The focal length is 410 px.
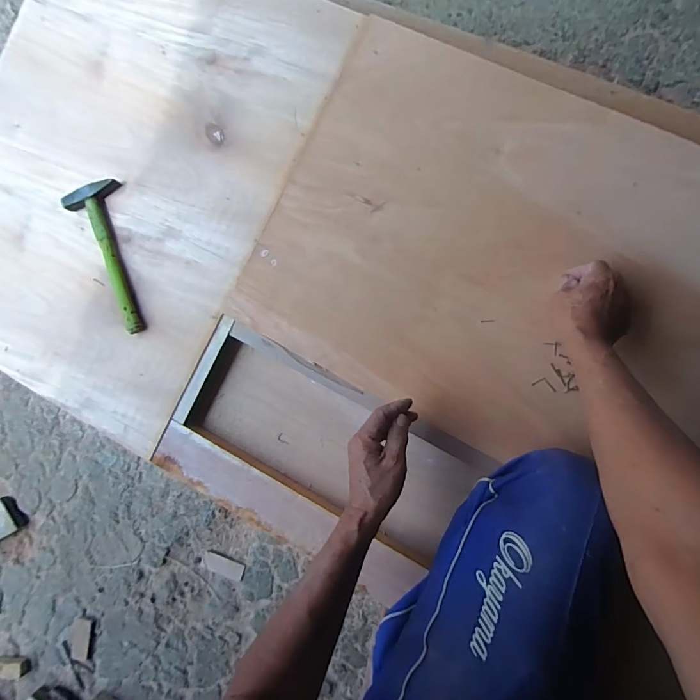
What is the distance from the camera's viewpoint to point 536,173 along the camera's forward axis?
552 millimetres

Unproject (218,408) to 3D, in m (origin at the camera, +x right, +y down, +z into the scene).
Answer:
(-0.210, 0.093, 0.647)

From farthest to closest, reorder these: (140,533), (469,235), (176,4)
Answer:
(140,533)
(176,4)
(469,235)

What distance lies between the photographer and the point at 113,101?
639 mm

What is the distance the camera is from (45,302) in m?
0.647

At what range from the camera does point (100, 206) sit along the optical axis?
0.638 meters

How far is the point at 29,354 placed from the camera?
2.107ft

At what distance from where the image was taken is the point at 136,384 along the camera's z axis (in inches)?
24.82

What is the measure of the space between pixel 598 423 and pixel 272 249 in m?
0.468

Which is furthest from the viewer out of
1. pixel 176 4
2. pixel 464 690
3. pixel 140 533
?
pixel 140 533

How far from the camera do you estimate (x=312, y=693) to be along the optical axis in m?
0.413

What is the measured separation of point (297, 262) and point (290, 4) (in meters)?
0.386

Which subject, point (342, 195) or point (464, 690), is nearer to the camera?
point (464, 690)

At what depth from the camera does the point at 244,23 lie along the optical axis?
613mm

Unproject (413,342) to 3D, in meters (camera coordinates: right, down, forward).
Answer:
(0.091, -0.010, 0.578)

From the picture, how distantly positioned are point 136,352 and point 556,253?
63.1cm

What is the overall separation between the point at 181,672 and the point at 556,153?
103.7 centimetres

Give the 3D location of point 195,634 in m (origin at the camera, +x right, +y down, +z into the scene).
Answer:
(-0.277, 0.509, 0.726)

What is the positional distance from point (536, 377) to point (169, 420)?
0.542 metres

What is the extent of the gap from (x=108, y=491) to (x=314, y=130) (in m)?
0.716

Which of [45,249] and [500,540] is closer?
[500,540]

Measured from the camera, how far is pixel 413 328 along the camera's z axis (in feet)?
1.900

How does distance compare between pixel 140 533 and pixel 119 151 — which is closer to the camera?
pixel 119 151
